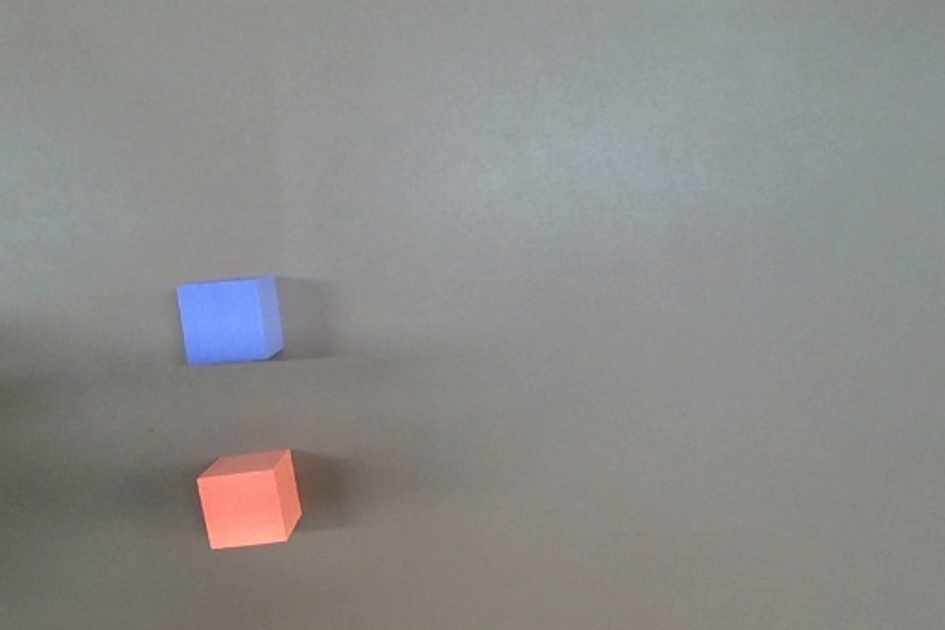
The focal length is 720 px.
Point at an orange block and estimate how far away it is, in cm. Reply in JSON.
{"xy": [247, 492], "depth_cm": 55.5}
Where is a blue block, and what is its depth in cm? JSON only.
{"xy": [233, 323], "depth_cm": 52.2}
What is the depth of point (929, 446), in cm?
60.2
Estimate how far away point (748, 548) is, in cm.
62.6
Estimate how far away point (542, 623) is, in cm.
64.5
